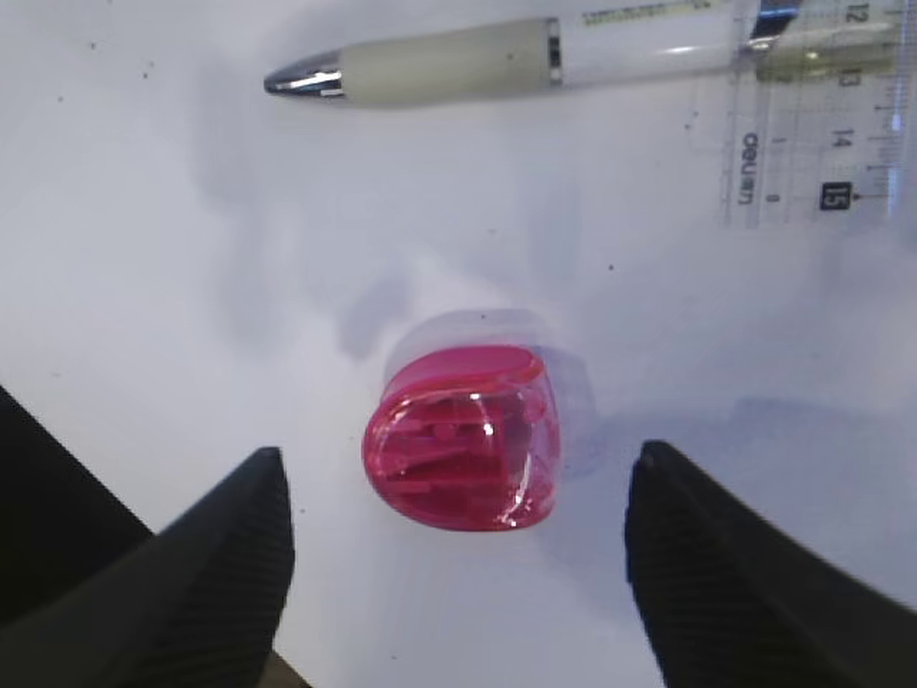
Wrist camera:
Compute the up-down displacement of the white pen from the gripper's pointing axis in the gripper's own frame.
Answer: I'd say 63 mm up.
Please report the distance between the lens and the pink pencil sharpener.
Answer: Its depth is about 143 mm.
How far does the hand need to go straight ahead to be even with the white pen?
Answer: 34 mm in the pointing direction.
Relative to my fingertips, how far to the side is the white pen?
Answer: From here, 10 mm to the right.
